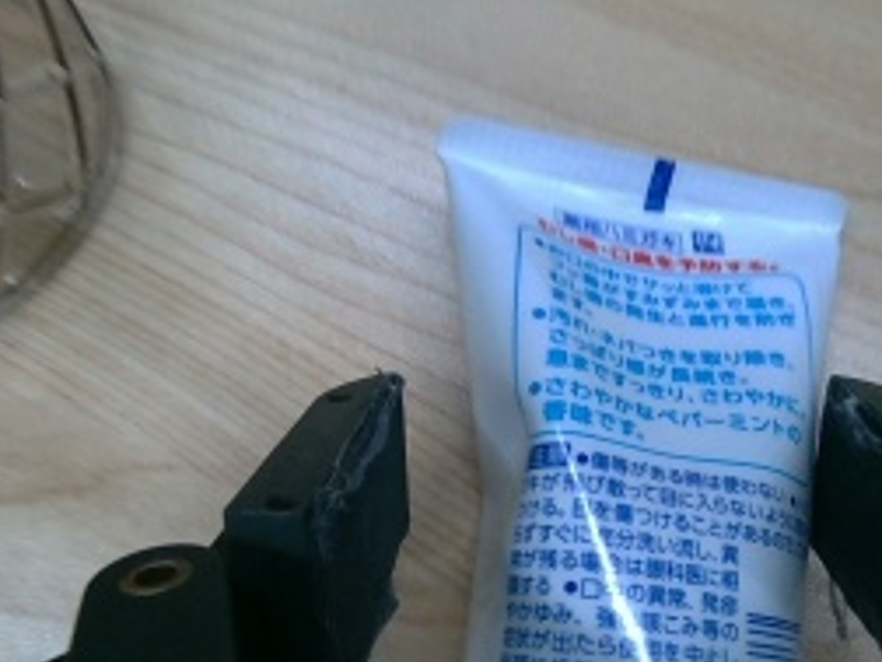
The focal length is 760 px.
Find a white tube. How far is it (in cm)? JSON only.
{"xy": [642, 495], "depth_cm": 8.3}
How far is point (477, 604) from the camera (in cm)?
10.3
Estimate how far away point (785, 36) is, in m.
0.13
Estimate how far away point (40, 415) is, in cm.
11.3
